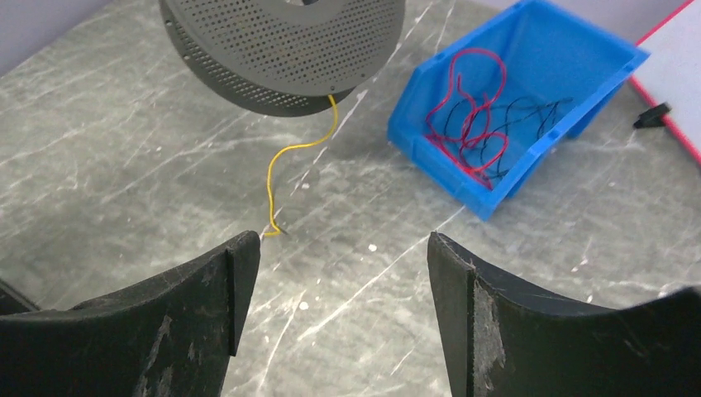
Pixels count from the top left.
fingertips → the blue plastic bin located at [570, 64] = 431mm
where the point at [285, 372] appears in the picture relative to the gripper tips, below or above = below
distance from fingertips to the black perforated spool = 181mm
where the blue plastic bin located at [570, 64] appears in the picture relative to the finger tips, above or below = above
